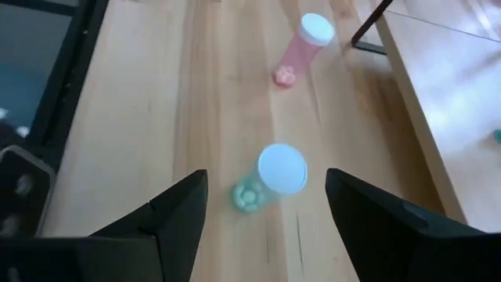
the greenish medicine bottle at (273, 176) distance from fingertips (cm):
1
jaw tips to the pink bottle at (304, 45) forward along the tool axis (cm):
10
pre-approach fingertip alignment for the pink bottle at (304, 45) (cm):
right 3, up 5
